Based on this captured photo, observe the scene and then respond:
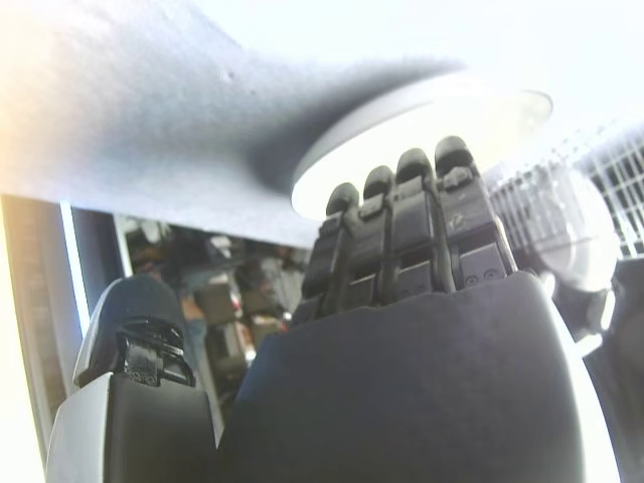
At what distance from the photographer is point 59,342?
401mm

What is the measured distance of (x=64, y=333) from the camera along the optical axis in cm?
41.0

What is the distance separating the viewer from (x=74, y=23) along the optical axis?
10.1 cm

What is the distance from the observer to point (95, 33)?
0.11 metres

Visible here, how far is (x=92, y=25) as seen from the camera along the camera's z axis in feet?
0.34

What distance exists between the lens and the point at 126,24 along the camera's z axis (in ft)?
0.35

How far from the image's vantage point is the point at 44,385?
37.1cm

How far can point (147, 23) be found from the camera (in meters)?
0.11

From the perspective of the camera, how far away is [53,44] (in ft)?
0.35
